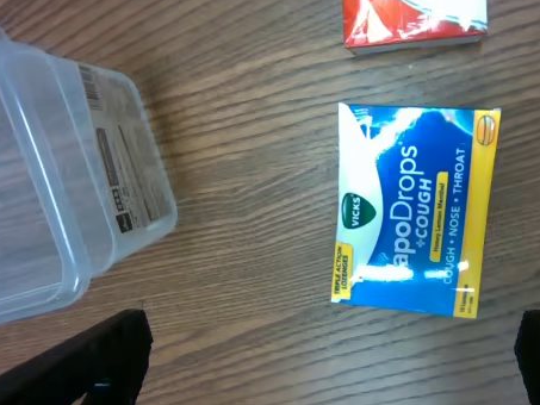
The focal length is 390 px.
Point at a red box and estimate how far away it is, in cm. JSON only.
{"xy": [407, 12], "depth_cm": 19.1}
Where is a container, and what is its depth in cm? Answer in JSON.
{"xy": [62, 201], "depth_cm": 15.0}
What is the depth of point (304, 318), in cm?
26.0
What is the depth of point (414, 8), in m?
0.190
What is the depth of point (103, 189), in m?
0.175
